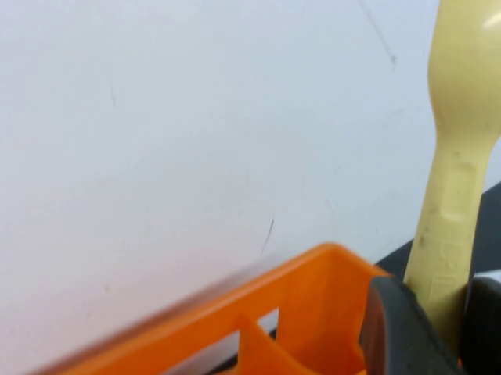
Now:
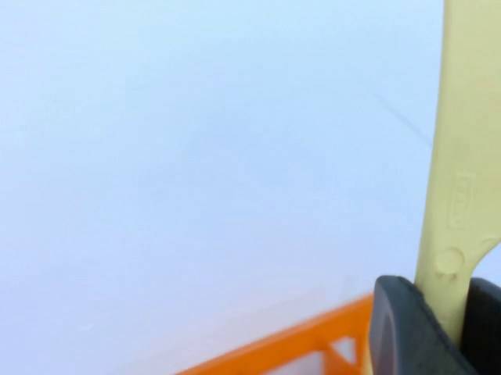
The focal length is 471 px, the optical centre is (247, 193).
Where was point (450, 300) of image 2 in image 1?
moved
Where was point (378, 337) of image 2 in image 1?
on the gripper
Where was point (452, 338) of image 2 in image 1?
on the gripper
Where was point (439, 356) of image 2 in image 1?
on the gripper
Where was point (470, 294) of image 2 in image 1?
on the gripper
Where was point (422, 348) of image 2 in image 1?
on the gripper
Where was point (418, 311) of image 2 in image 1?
on the gripper
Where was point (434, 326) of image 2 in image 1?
on the gripper
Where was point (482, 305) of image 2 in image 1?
on the gripper
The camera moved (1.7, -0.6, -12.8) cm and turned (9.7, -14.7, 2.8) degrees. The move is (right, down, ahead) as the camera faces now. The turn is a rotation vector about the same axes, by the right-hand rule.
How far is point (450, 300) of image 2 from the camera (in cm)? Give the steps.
Match in image 1: it moved, so can't triangulate
Depth by eye ~ 10.7 cm
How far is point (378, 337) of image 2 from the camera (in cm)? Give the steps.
Match in image 1: it moves with the camera, so can't triangulate
Depth by eye ~ 10.7 cm
